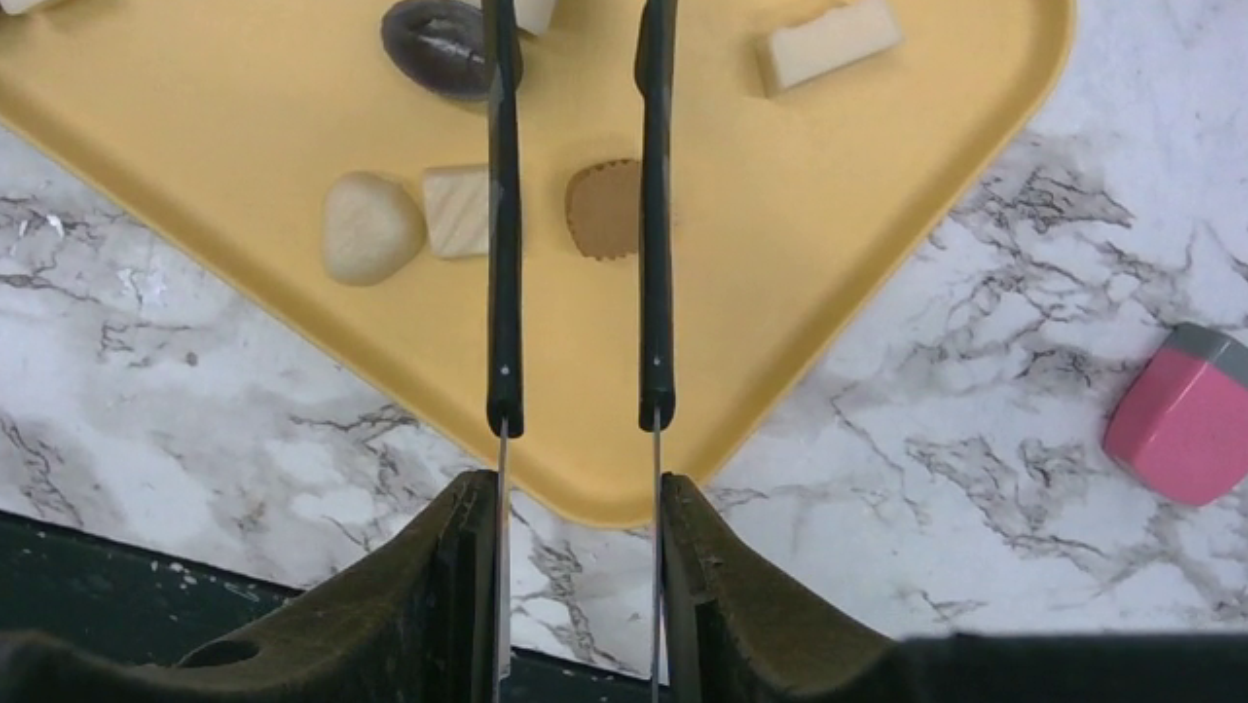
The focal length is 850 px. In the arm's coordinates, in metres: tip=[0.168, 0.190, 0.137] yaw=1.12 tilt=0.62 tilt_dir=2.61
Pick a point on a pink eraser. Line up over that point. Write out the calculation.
Pink eraser: at (1202, 413)
Going straight down, the gripper lands at: (575, 346)
Offset right in the image ~ 0.201 m
Offset up in the image ~ -0.024 m
Image right, in the arm's axes = (cos(yaw), sin(yaw)) = (cos(1.12), sin(1.12)) = (0.436, 0.900)
Image up, in the arm's axes = (-sin(yaw), cos(yaw)) = (-0.900, 0.436)
Move = offset right * image right + offset up * image up = 0.201 * (0.436, 0.900) + (-0.024) * (-0.900, 0.436) = (0.109, 0.170) m
Target = tip + move = (0.168, 0.190) + (0.109, 0.170) = (0.277, 0.360) m
Distance to move = sqrt(0.109**2 + 0.170**2) = 0.202 m
Lined up to begin with (within 0.02 m)? 0.202 >= 0.02, so no
